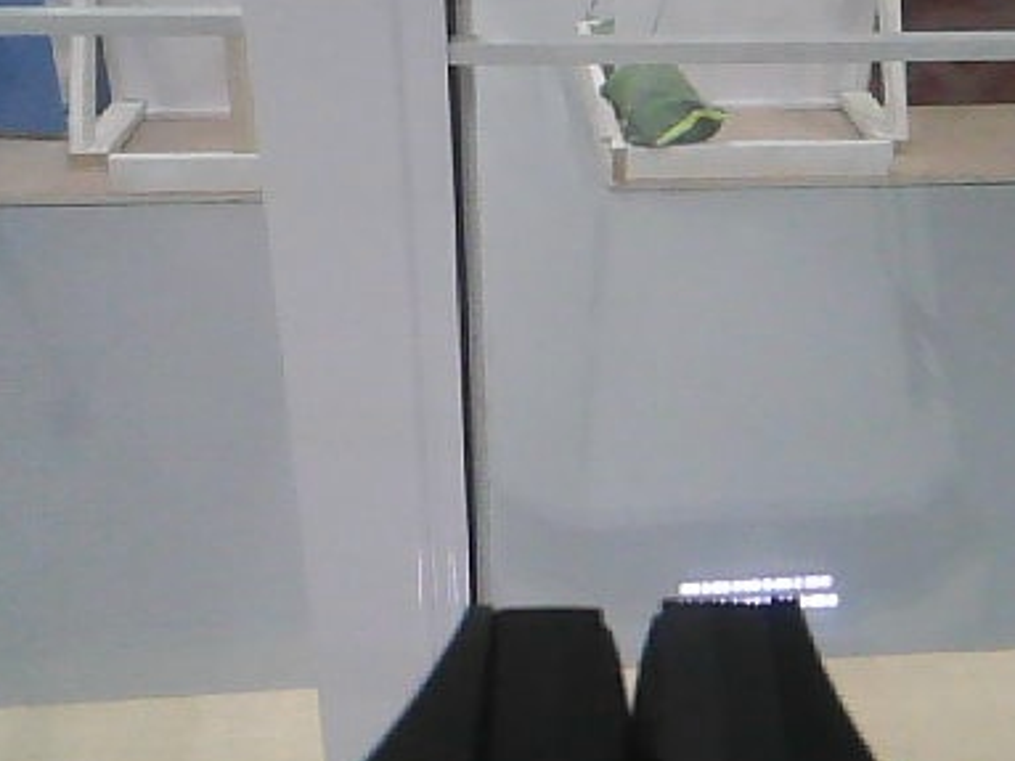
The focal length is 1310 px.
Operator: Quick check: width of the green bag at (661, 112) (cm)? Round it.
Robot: 4cm
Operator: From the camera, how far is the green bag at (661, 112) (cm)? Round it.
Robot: 55cm
